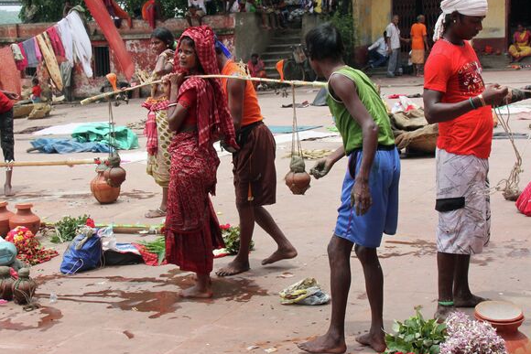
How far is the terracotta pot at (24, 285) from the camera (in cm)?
538.3
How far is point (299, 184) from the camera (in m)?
5.72
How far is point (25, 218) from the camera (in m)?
7.17
